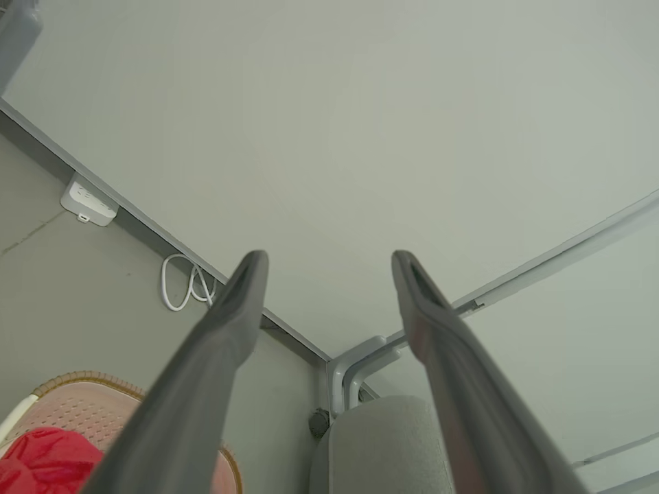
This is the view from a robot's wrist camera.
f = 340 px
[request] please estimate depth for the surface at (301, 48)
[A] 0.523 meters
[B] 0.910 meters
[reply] [A]
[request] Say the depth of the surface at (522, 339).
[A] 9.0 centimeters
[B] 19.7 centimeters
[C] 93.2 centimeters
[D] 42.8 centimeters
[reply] [C]
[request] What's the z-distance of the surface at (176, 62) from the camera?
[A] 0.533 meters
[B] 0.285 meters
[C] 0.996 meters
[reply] [A]
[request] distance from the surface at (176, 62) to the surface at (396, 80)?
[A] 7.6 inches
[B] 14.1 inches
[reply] [B]
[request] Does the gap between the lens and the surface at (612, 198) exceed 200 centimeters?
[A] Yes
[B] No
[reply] [B]
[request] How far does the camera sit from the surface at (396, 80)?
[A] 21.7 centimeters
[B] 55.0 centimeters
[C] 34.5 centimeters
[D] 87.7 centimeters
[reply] [B]
